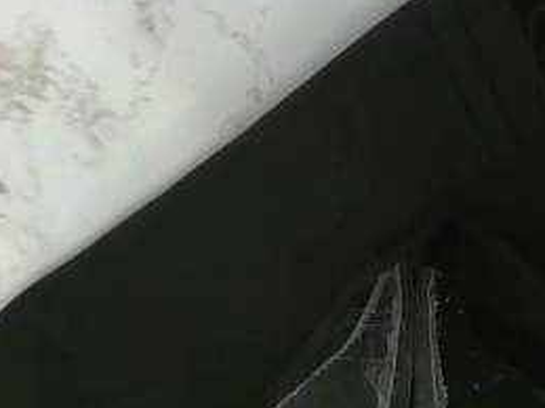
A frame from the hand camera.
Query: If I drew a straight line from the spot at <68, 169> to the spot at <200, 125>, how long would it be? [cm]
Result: 4.1 centimeters.
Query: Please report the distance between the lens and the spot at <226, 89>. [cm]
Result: 18.6 centimeters.
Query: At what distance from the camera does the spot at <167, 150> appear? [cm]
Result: 19.8 centimeters.
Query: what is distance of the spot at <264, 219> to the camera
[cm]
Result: 18.7 centimeters.
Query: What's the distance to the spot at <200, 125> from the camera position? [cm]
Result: 19.2 centimeters.
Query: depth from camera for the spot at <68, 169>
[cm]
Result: 21.3 centimeters.
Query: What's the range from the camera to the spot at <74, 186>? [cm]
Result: 21.4 centimeters.
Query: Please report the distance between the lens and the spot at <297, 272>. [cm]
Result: 18.8 centimeters.
